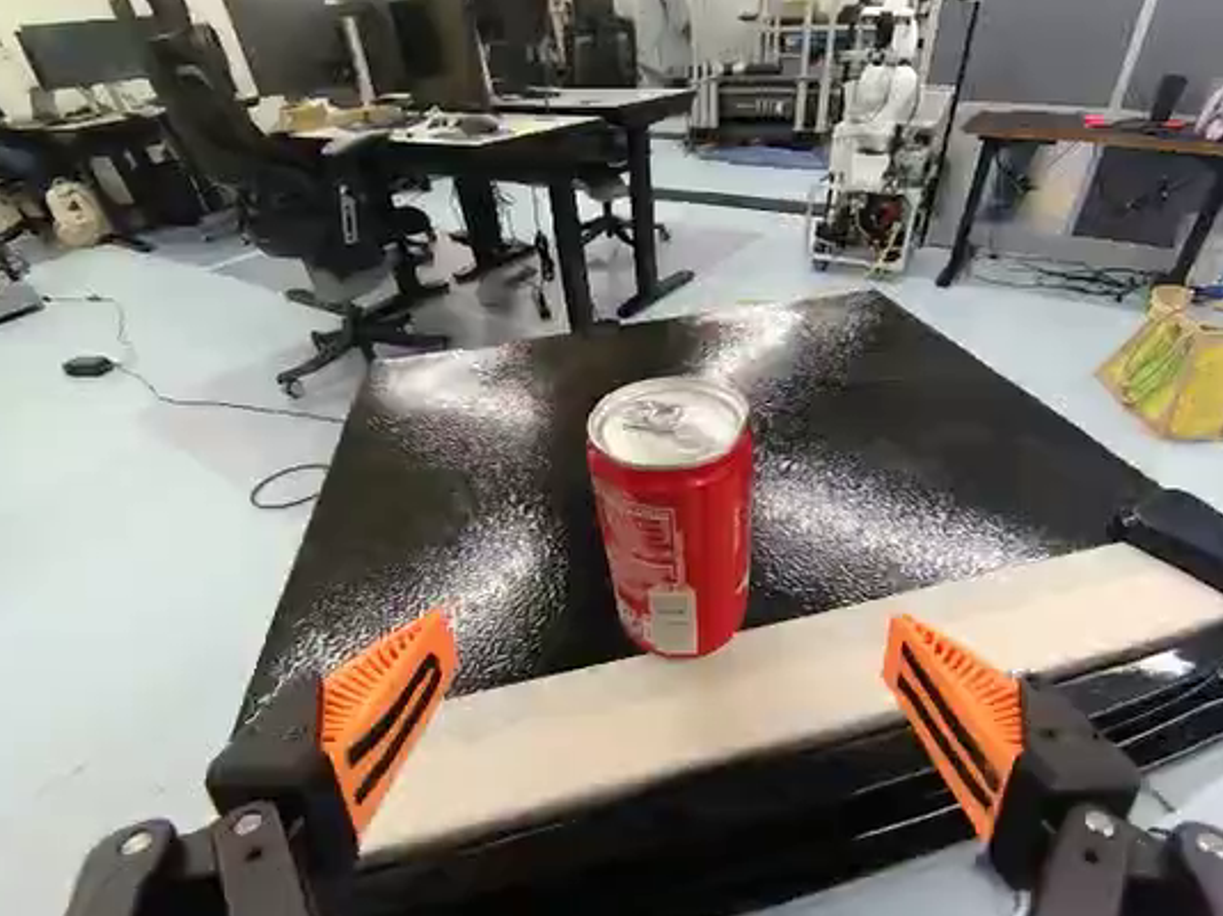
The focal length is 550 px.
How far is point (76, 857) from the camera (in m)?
0.873
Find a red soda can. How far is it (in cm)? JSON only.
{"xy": [674, 520], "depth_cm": 17.7}
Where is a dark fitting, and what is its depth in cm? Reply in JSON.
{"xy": [1219, 546], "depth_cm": 24.8}
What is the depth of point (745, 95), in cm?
493.2
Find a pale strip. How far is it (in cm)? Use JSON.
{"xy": [580, 733], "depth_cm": 21.2}
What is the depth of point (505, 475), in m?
0.344
